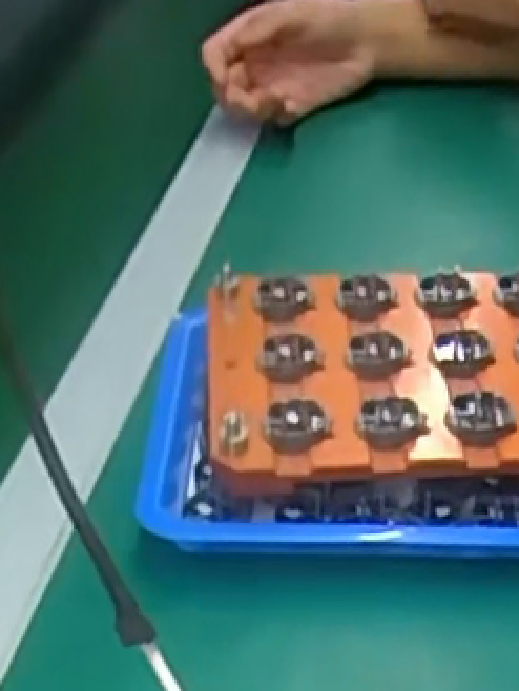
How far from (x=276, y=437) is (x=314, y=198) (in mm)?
355

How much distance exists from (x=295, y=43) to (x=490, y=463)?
0.437m

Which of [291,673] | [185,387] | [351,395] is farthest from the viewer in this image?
[185,387]

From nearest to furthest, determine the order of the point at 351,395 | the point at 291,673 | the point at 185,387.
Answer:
the point at 291,673 < the point at 351,395 < the point at 185,387

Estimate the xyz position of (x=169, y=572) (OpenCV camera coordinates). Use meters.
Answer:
(-0.037, 0.092, 0.488)

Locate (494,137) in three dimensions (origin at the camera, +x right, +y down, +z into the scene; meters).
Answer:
(0.172, -0.150, 0.892)

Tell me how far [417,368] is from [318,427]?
0.065 meters

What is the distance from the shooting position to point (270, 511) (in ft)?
1.726

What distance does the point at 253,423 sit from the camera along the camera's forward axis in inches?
19.89

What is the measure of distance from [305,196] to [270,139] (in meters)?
0.044

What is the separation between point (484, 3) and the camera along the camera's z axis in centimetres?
85.3

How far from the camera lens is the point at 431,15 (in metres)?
0.872

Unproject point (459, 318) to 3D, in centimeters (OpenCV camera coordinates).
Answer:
(9.6, -1.3, 58.4)

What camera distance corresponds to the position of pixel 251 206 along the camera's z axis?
0.810 m

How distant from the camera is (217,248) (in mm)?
791

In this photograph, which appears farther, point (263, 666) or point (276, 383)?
point (276, 383)

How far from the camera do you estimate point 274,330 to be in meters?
0.573

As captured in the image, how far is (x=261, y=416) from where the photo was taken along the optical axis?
0.514 m

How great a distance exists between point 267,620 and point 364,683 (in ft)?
0.160

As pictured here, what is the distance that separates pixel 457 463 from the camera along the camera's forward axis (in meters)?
0.497

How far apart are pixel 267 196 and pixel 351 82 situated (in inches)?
5.22

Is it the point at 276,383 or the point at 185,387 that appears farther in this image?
the point at 185,387
